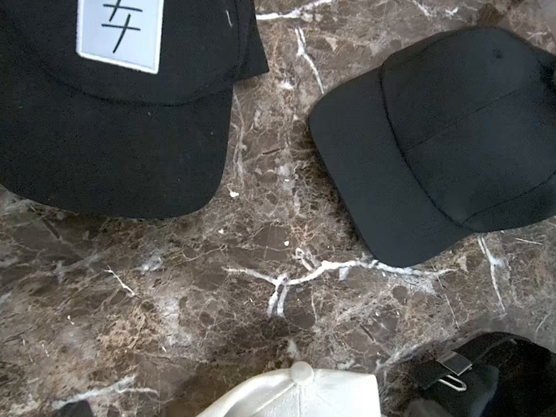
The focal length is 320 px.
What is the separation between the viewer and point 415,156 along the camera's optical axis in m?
0.299

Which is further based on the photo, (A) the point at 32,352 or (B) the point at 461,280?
(B) the point at 461,280

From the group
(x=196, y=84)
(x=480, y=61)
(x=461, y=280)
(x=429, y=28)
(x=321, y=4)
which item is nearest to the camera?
(x=196, y=84)

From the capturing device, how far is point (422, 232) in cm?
29.9

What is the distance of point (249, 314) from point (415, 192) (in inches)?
7.06

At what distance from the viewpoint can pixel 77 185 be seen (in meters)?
0.192

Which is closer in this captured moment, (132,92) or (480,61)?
(132,92)

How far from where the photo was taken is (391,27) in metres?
0.392

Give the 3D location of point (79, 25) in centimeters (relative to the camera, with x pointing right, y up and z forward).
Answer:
(-12.0, 10.3, 19.3)

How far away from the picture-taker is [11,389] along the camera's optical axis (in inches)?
6.63

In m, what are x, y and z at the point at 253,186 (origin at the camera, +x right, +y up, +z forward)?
(-0.022, 0.016, 0.268)

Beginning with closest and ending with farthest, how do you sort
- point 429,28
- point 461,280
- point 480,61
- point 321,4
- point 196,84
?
1. point 196,84
2. point 480,61
3. point 461,280
4. point 321,4
5. point 429,28

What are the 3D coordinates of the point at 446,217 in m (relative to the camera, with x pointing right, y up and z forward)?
(0.149, -0.009, 0.307)

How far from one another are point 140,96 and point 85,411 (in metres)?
0.184

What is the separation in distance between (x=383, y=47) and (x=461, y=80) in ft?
0.389

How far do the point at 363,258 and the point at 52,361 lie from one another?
24.2cm

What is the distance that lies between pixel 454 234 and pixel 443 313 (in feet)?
0.223

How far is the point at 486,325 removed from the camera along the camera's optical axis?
1.061ft

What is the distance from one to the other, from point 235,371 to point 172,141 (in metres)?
0.157

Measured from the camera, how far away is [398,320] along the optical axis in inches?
11.26

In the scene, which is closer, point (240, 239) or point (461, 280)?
point (240, 239)

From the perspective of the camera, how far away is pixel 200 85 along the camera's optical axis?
23.5 centimetres

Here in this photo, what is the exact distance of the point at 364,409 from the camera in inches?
7.50
